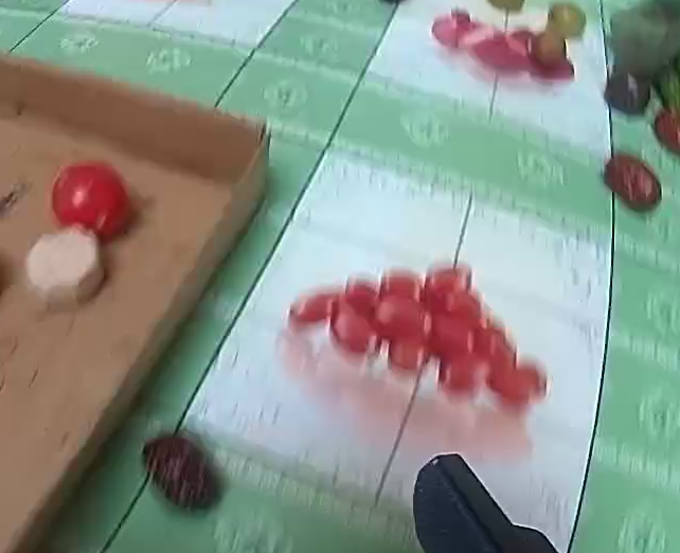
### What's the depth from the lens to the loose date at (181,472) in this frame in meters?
Approximately 0.177 meters.

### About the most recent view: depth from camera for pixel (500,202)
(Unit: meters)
0.276 meters.

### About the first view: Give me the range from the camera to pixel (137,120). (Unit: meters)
The camera is 0.249 meters from pixel (137,120).

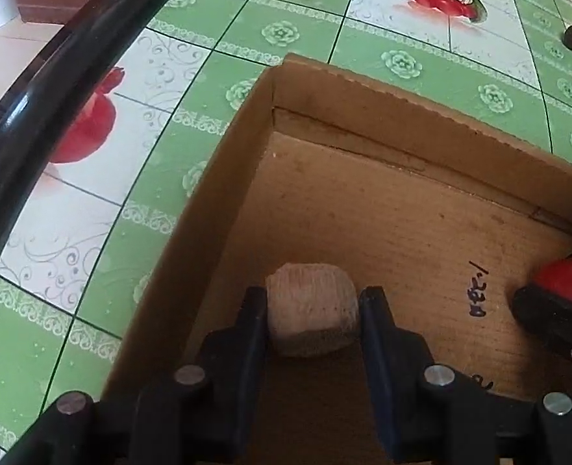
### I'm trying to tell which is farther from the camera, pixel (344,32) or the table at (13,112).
Pixel (344,32) is deeper.

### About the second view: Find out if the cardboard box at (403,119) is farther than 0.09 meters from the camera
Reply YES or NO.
YES

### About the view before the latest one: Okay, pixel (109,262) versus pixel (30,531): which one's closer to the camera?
Pixel (30,531), I think.

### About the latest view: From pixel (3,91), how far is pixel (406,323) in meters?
Approximately 1.422 meters.

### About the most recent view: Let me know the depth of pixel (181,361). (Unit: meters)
Estimated at 0.122 meters.

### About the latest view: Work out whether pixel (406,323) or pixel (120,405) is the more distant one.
Pixel (406,323) lies farther out.

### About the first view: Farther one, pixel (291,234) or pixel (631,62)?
The more distant is pixel (631,62).

